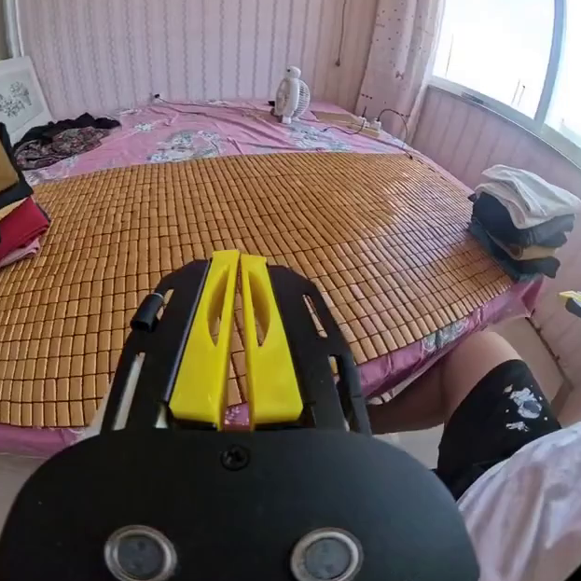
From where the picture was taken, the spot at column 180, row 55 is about 1.443 m away.
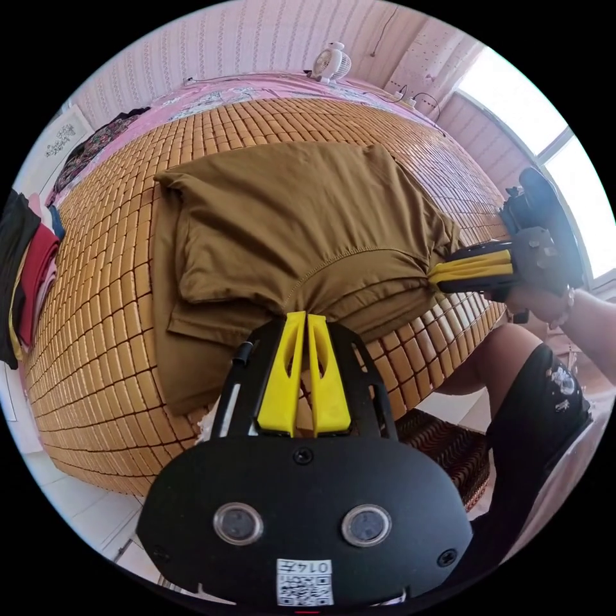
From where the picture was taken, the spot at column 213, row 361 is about 0.190 m away.
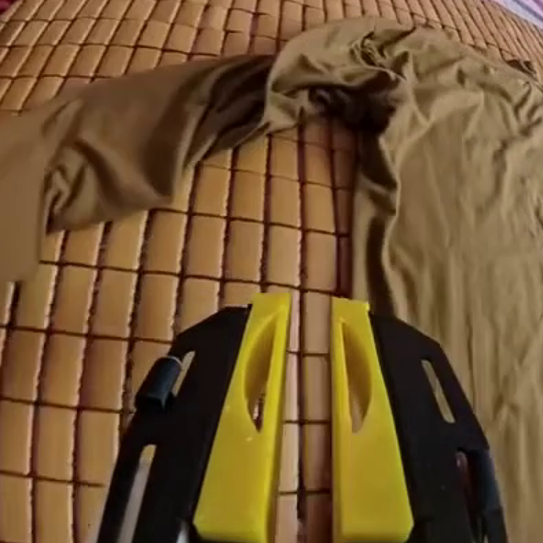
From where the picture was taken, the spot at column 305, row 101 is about 0.348 m away.
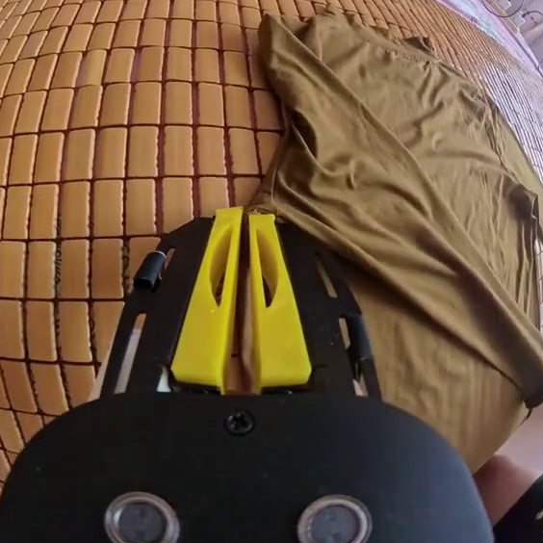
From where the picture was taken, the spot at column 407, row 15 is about 0.329 m away.
